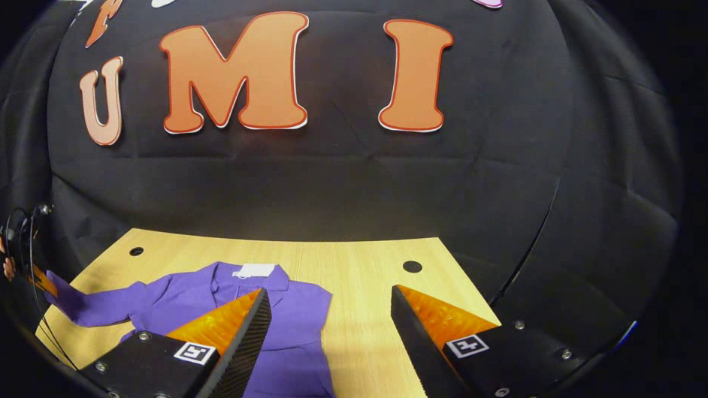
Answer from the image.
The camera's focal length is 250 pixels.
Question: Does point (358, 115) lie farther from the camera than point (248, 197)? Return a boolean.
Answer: false

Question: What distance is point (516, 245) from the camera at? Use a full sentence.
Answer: Point (516, 245) has a depth from the camera of 74.9cm.

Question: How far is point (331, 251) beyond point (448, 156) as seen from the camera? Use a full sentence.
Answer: Relative to point (448, 156), point (331, 251) is further back by 11.1cm.

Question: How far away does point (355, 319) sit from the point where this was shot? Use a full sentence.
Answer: Point (355, 319) is at a depth of 45.1cm.

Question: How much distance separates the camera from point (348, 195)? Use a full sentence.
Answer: Measured from the camera, point (348, 195) is 62.8cm away.

